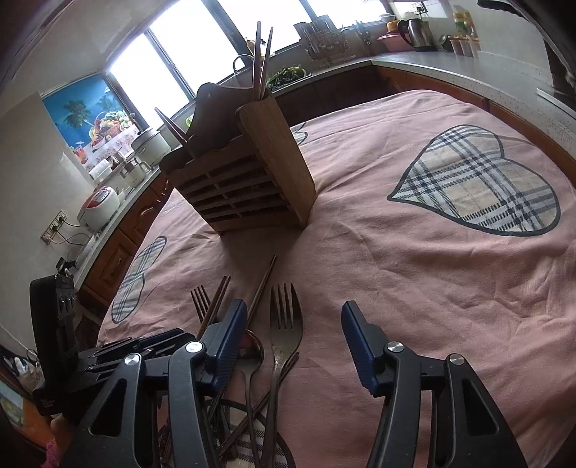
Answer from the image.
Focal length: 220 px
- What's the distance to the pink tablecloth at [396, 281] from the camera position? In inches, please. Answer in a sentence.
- I'd estimate 5.9 inches.
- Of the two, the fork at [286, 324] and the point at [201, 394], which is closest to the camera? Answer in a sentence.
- It looks like the point at [201, 394] is nearer.
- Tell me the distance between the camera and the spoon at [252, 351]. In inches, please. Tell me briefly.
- 6.0 inches from the camera.
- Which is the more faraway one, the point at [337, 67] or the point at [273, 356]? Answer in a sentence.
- The point at [337, 67] is further away.
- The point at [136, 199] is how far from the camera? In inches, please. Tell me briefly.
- Somewhere near 40.6 inches.
